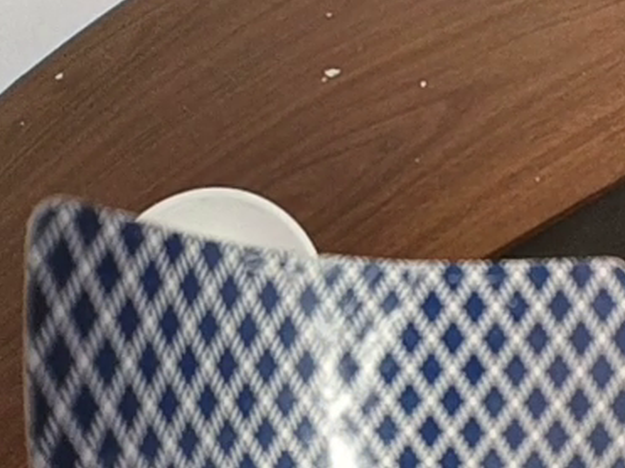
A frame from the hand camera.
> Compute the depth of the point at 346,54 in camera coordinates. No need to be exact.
about 331 mm
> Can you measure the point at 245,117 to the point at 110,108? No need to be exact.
about 104 mm
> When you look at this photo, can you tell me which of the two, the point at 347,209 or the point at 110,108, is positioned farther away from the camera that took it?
the point at 110,108
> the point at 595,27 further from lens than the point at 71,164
no
